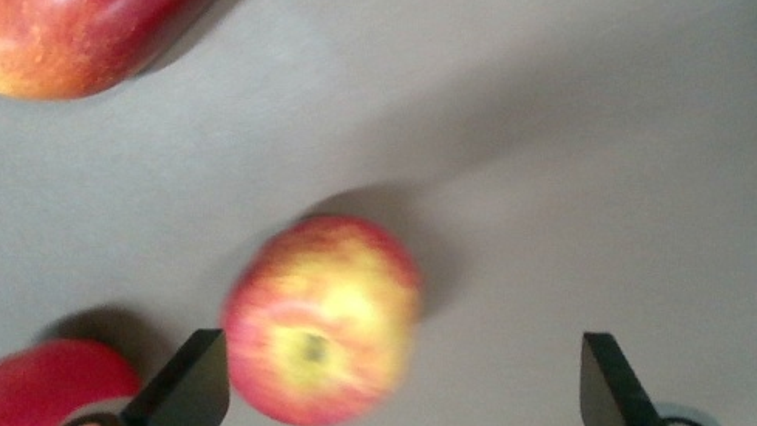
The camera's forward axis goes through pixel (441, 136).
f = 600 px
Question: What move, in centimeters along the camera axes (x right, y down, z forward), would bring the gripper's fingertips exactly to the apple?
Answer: (-3.0, 0.0, 3.9)

